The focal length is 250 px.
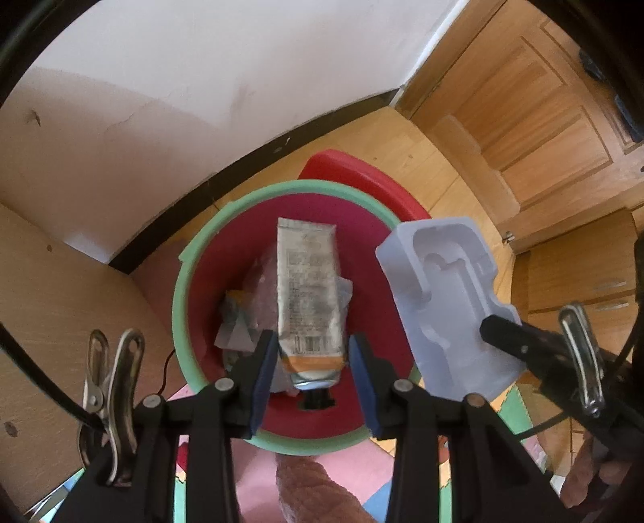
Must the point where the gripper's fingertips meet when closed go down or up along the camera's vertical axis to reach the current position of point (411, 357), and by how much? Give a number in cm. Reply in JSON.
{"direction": "down", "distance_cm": 5.0}

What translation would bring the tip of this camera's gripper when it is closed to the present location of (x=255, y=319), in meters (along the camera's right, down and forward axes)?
(-0.073, 0.023, 0.180)

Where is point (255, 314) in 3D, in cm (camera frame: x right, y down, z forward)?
(-7.4, 5.2, 31.2)

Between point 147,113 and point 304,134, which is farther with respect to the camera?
point 304,134

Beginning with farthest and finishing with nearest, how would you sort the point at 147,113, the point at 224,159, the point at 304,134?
the point at 304,134 > the point at 224,159 > the point at 147,113

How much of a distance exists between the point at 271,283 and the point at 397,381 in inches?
9.76

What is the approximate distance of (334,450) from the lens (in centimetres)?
16.6

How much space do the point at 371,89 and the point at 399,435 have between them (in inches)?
40.95

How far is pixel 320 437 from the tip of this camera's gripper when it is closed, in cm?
10.6

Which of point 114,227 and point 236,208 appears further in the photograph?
point 114,227

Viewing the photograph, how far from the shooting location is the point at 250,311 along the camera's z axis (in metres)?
0.317

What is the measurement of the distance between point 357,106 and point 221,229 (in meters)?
0.890

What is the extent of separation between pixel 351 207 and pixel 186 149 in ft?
1.337

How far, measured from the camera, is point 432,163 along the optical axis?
0.954m

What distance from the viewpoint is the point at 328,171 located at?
26.7cm

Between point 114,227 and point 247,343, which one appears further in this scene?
point 114,227

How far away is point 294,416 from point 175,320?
0.503 feet

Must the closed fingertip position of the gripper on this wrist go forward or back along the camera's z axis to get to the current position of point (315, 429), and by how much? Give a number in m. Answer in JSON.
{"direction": "forward", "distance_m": 0.060}

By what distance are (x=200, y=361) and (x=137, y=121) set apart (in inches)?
15.44

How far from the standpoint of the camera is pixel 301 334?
0.388ft

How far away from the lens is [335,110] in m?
0.728

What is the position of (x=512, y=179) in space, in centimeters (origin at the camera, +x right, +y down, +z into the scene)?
(88.1, -41.9, 76.2)

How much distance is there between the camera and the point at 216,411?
6.4 centimetres

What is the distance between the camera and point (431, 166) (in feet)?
3.109

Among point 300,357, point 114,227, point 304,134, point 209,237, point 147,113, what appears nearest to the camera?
point 300,357

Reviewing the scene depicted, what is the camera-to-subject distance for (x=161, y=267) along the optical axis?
2.017 ft

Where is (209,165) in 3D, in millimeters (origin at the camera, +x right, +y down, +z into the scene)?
(-257, -271, 534)
